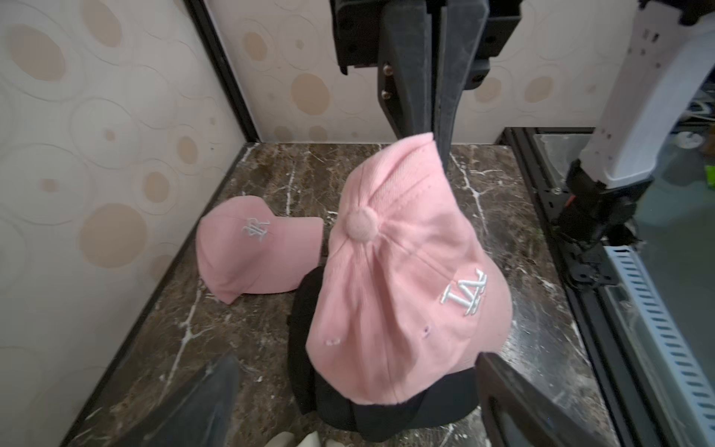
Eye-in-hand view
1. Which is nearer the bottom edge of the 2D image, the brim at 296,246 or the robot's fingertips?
The robot's fingertips are nearer the bottom of the 2D image than the brim at 296,246.
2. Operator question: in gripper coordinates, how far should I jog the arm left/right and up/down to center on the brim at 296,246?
Shift 10.6 cm left and 15.4 cm down.
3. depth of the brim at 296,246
Somewhere near 45.7 cm.
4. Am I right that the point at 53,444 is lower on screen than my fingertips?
Yes.
